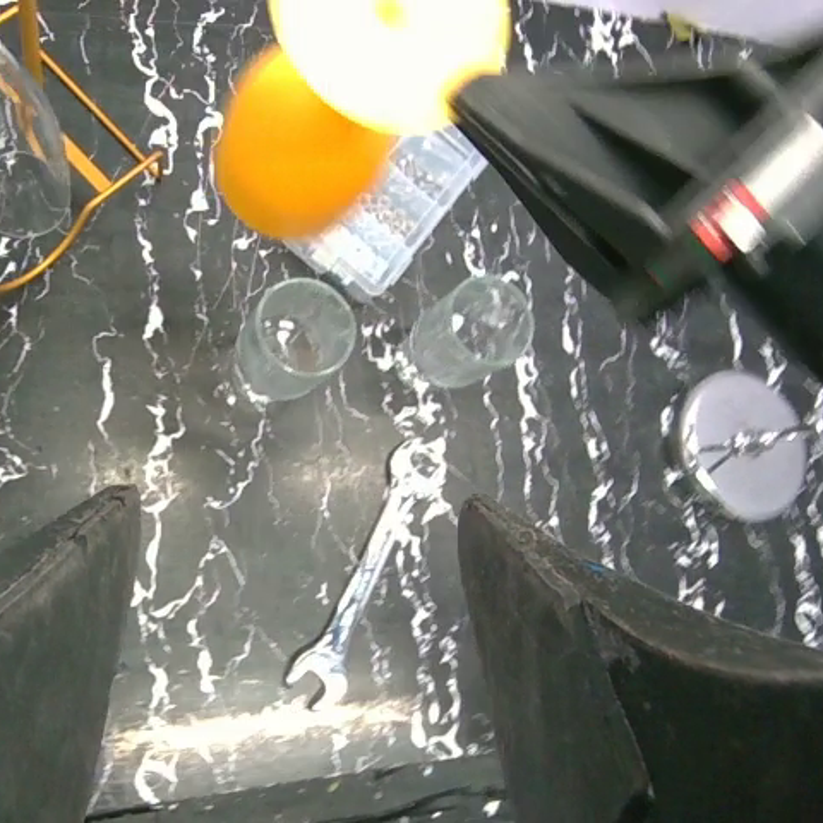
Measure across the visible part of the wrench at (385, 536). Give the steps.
Real size ≈ 19.4 cm
Endpoints: (317, 678), (425, 454)
Size in pixels = sqrt((425 - 317)^2 + (678 - 454)^2) = 249 px
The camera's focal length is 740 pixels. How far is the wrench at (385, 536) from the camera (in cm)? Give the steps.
Depth = focal length * real size / size in pixels = 740 * 19.4 / 249 = 57.7 cm
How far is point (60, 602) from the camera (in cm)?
10.3
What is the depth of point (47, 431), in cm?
53.3
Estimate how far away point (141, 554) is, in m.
0.534
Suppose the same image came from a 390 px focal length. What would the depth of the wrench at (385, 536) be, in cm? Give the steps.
Depth = focal length * real size / size in pixels = 390 * 19.4 / 249 = 30.4 cm
